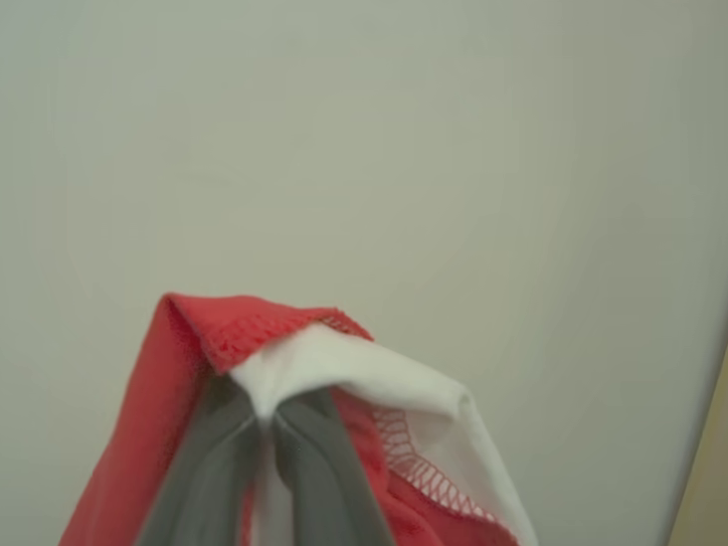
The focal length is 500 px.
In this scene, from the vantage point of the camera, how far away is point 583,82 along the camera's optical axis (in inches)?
22.40

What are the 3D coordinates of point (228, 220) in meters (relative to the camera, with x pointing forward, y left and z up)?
(0.455, 0.125, 0.050)

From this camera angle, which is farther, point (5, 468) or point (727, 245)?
point (727, 245)

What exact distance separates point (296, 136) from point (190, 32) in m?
0.123

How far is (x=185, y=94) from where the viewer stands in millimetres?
428

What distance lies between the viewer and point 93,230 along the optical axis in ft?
1.372

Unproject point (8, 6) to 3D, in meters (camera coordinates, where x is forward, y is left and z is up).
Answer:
(0.370, 0.280, 0.214)

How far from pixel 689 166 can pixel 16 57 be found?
2.285 ft

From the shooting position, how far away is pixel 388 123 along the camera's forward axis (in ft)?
1.641

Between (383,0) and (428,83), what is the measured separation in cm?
8.4

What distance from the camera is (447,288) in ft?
1.778

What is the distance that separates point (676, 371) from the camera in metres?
0.671

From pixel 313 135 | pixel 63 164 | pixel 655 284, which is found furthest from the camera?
pixel 655 284

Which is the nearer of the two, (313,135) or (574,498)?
(313,135)

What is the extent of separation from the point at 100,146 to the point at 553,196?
1.506ft

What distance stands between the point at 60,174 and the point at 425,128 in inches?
13.48

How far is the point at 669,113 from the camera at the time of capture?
24.05 inches

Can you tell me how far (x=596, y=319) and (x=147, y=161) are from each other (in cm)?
52.1

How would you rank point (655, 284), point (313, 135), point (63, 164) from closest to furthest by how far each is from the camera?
point (63, 164) → point (313, 135) → point (655, 284)

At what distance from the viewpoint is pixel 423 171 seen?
0.520 m

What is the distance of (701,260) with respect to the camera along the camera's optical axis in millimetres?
652

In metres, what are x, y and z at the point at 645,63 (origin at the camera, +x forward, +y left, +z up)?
(0.589, -0.295, 0.220)

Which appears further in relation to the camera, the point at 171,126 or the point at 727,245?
the point at 727,245
